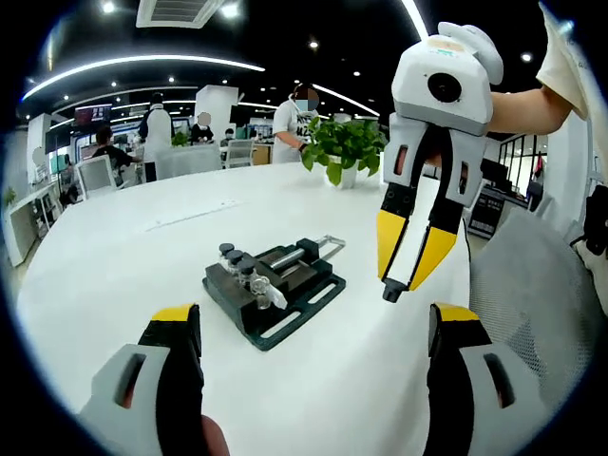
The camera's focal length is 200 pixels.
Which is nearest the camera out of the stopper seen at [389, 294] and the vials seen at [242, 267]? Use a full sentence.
Of the vials seen at [242, 267] and the stopper seen at [389, 294], the one nearer the lens is the stopper.
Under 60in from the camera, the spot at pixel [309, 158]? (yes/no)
Yes.
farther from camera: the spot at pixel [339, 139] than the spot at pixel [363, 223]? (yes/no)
Yes.
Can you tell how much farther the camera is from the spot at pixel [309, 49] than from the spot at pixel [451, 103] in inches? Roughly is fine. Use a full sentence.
With the spot at pixel [451, 103] set to zero depth, the spot at pixel [309, 49] sits at 109in.
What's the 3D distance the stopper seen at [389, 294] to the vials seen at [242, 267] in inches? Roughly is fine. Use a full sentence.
The stopper seen at [389, 294] and the vials seen at [242, 267] are 6in apart.
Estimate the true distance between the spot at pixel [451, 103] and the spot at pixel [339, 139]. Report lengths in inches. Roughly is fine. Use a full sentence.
A straight line from the spot at pixel [451, 103] to the spot at pixel [339, 139] would be 26in long.
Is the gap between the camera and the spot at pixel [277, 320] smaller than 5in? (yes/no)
No.
